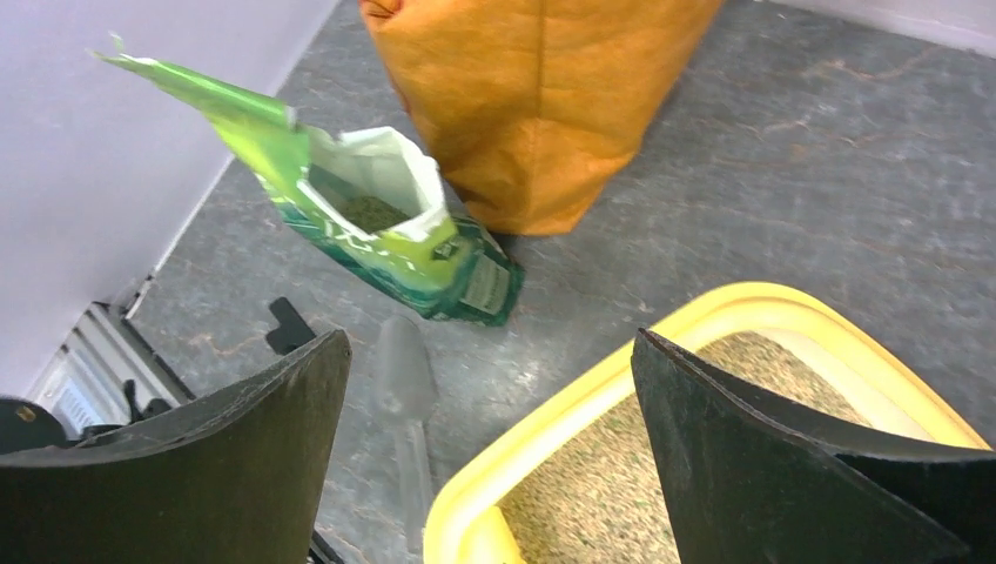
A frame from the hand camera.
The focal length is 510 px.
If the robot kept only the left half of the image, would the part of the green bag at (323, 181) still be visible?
yes
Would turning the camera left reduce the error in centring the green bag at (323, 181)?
yes
